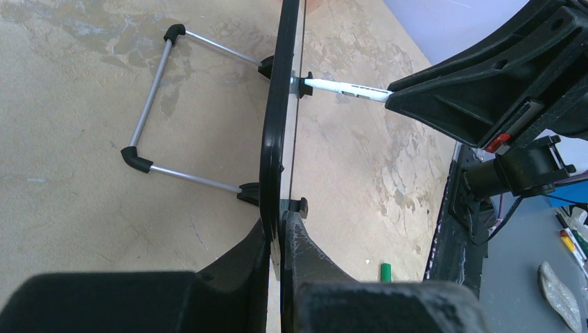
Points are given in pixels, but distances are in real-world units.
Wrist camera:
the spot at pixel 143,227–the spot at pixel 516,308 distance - 602 mm
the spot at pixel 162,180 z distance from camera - 249 mm
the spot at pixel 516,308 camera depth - 508 mm
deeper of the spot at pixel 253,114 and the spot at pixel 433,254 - the spot at pixel 433,254
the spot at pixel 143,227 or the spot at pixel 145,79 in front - the spot at pixel 143,227
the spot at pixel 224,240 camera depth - 262 mm
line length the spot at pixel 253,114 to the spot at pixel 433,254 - 325 mm
